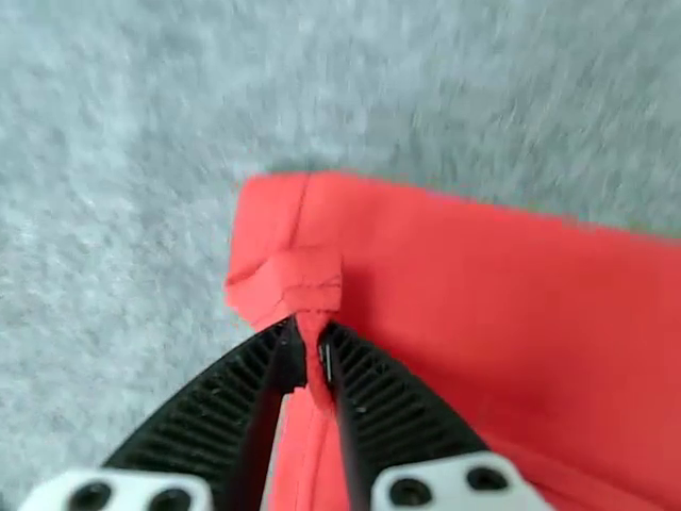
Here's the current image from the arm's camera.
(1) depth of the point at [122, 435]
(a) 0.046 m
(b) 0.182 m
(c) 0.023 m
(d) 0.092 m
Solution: b
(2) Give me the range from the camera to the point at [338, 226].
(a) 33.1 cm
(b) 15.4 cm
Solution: b
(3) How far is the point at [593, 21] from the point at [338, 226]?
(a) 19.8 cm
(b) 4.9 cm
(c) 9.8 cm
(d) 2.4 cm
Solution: c
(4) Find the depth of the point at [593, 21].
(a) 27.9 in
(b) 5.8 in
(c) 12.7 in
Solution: b
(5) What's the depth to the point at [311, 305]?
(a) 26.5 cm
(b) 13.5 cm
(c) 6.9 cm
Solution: b
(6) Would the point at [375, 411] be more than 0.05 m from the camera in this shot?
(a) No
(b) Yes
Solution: b
